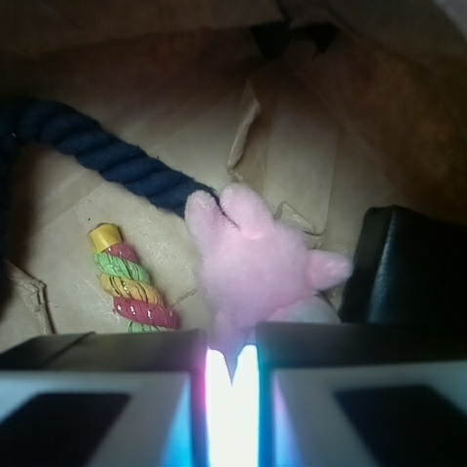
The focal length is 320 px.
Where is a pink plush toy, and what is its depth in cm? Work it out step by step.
Location: (261, 274)
Opposite edges: (202, 285), (344, 256)
Span in pixels = √((344 − 202)² + (285 − 256)²) = 145 px
Real span ≈ 5.1 cm
Distance = focal length × real span ÷ span in pixels = 320 × 5.1 ÷ 145 = 11.3 cm
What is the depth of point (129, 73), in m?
0.137
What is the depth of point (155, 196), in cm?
13.0
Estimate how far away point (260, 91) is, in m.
0.136
